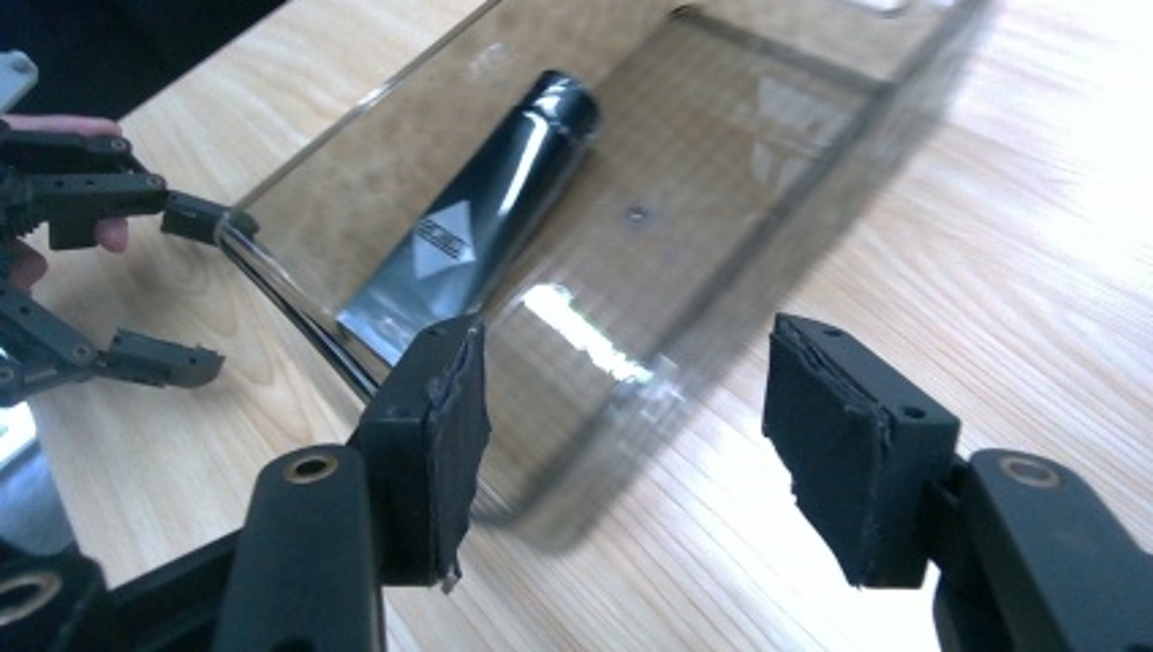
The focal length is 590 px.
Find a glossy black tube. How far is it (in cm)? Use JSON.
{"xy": [431, 283], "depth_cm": 25.1}
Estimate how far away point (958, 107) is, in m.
0.260
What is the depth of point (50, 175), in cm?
24.6
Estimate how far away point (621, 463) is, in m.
0.198
